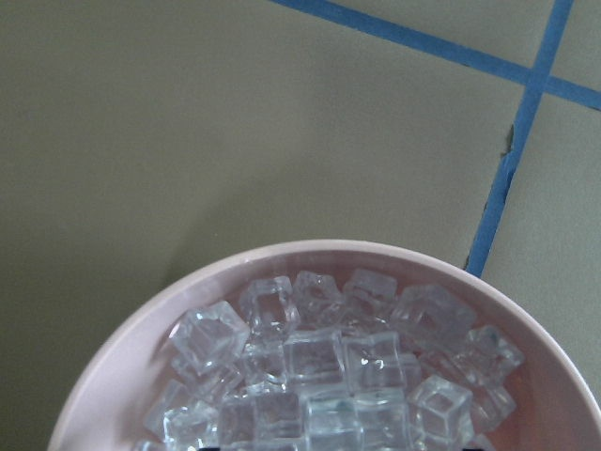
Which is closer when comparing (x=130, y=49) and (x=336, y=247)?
(x=336, y=247)

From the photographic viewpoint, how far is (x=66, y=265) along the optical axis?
0.247 meters

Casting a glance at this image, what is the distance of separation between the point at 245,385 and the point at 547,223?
18.7cm

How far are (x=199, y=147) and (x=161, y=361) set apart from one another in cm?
11.7

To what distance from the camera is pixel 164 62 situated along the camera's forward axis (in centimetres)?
24.7

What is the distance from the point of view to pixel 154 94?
9.73 inches

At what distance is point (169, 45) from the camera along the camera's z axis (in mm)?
247

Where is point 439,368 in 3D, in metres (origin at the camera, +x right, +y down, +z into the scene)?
(0.059, 0.062, 0.186)

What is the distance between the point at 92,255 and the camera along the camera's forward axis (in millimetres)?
247

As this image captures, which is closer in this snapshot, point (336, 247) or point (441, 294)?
point (336, 247)

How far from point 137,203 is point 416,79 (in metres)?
0.173

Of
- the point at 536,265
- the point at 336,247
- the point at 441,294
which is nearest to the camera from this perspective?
the point at 336,247

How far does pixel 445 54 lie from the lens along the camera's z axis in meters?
0.245

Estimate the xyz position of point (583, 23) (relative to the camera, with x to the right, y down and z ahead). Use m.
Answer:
(0.160, -0.113, 0.244)

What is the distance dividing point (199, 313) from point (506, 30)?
0.225 m

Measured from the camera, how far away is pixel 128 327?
146 mm

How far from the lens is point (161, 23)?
24.7cm

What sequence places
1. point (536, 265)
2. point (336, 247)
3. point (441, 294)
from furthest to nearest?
1. point (536, 265)
2. point (441, 294)
3. point (336, 247)

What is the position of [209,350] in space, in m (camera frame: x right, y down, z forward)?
(-0.040, 0.055, 0.187)

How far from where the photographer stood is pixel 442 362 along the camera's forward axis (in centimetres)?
18.4

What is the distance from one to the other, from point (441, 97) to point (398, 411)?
0.549 ft

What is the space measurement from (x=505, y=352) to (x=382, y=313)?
0.051 metres

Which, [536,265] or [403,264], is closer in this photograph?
[403,264]
